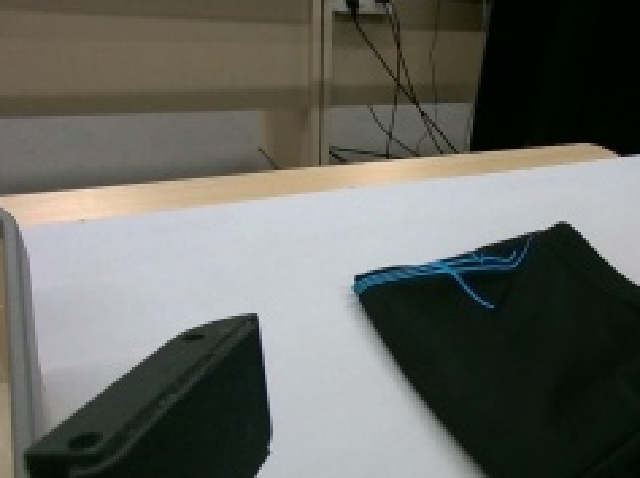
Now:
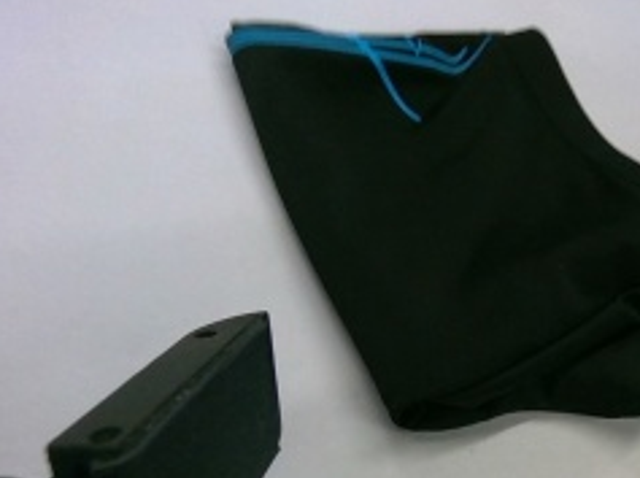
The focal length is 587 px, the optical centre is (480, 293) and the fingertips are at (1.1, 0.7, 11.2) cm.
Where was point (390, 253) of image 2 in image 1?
[495, 401]
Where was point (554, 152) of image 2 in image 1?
[598, 304]
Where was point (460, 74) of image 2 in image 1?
[515, 268]
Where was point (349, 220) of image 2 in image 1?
[461, 385]
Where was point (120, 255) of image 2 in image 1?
[315, 442]
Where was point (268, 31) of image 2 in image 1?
[379, 274]
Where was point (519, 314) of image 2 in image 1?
[599, 421]
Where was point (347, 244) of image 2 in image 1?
[463, 402]
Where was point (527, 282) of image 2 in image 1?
[600, 398]
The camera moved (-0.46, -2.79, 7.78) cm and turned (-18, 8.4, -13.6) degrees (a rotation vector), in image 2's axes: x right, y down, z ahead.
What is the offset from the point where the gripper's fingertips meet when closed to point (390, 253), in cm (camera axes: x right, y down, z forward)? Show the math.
Match in image 1: (495, 401)
Lens distortion: small
With the camera's turn undone = (495, 401) rotated by (18, -8.4, 13.6) degrees = (405, 207)
Parallax in y = 207 - 253 = -46 px
Pixels from centre = 207 - 293 = -86 px
Depth = (focal length · move down - pixels from centre · move ahead) / parallax = (587 · (-2.79) - (-86) · 7.78) / (-46) = (-1637.73 - (-669.08)) / (-46) = -968.65 / (-46) = 21.1 cm
Right of the camera = (x - centre x) · depth / focal length = (390 - 480) · 21.1 / 587 = -3.2 cm
Down from the camera = (y - centre y) · depth / focal length = (253 - 293) · 21.1 / 587 = -1.4 cm
Offset = (right, down, depth) - fingertips = (-3.2, -1.4, 21.1) - (1.1, 0.7, 11.2) = (-4.3, -2.1, 9.9) cm
Is that point where the fingertips would close? no
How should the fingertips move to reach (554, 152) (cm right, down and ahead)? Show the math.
Match in image 1: (598, 304)
Lens distortion: small
With the camera's turn undone = (598, 304) rotated by (18, -8.4, 13.6) degrees = (530, 136)
Parallax in x = 530 - 554 = -24 px
Pixels from centre = 530 - 480 = 50 px
Depth = (focal length · move right - pixels from centre · move ahead) / parallax = (587 · (-0.46) - 50 · 7.78) / (-24) = (-270.02 - 389) / (-24) = -659.02 / (-24) = 27.5 cm
Right of the camera = (x - centre x) · depth / focal length = (554 - 480) · 27.5 / 587 = 3.5 cm
Down from the camera = (y - centre y) · depth / focal length = (152 - 293) · 27.5 / 587 = -6.6 cm
Offset = (right, down, depth) - fingertips = (3.5, -6.6, 27.5) - (1.1, 0.7, 11.2) = (2.4, -7.3, 16.3) cm
Is that point where the fingertips would close? no
